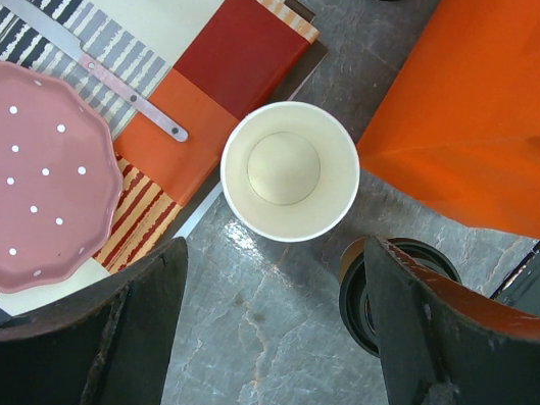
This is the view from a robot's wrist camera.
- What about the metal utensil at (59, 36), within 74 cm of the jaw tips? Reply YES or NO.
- YES.
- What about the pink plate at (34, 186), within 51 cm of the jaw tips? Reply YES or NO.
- YES.
